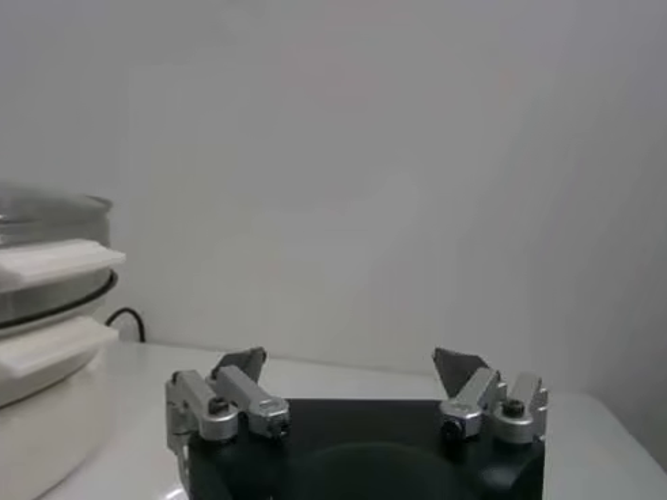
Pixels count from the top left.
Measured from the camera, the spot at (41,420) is 32 cm away.
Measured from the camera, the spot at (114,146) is 61 cm away.
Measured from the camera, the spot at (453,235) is 55 cm away.
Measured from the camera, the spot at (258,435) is 14 cm away.
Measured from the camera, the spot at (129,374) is 55 cm away.
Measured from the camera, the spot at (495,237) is 55 cm away.
